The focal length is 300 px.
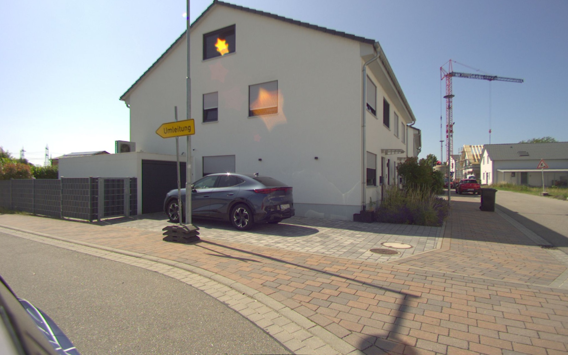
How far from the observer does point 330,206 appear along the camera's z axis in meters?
10.7

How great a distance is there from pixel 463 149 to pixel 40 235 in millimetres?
80781

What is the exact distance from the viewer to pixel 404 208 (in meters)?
9.98

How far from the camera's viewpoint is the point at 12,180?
44.1ft

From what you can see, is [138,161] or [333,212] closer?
[333,212]

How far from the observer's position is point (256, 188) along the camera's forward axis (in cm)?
791

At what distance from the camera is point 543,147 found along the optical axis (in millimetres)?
51431

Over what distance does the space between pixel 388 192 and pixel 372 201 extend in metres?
1.27

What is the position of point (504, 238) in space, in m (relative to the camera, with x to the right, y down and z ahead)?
(5.58, 1.50, 7.31)

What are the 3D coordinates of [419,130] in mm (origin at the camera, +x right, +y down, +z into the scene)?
(12975, -4197, 27426)

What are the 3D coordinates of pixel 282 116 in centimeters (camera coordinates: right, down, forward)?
(11, -230, 1163)

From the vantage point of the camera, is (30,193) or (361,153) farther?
(30,193)

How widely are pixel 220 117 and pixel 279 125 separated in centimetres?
305

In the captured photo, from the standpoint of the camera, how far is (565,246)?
634cm

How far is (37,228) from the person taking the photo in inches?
347

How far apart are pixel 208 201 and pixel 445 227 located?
7075 millimetres

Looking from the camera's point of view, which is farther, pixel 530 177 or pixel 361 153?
pixel 530 177

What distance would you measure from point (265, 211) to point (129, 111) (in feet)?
41.0

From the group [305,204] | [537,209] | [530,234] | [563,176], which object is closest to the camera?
[530,234]

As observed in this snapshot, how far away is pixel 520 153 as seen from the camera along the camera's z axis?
5136 centimetres

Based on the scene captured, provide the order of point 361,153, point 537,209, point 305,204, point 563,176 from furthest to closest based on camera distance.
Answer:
point 563,176 > point 537,209 > point 305,204 > point 361,153

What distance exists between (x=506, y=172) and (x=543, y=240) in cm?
5550

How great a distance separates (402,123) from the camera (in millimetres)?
20197
